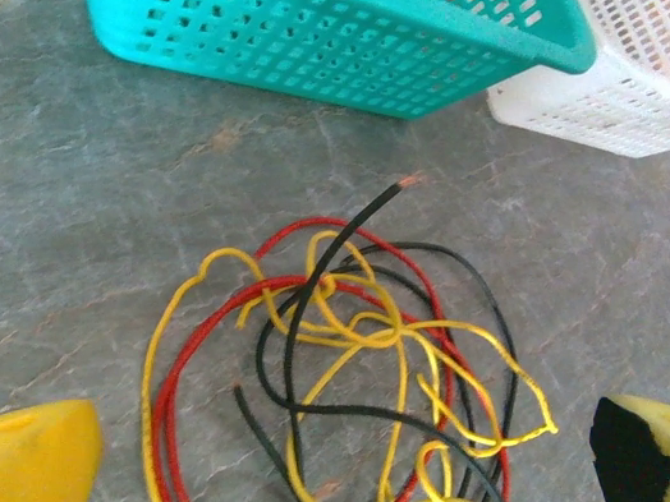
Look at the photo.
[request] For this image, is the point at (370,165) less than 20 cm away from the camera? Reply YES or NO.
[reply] NO.
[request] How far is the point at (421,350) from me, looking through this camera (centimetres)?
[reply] Approx. 26.1 cm.
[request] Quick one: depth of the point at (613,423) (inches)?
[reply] Approx. 3.4 in.
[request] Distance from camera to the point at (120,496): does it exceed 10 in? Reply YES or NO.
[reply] NO.
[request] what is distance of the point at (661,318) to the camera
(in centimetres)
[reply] Approx. 39.1 cm.
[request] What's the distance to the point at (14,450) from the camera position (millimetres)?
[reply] Approx. 74 mm.
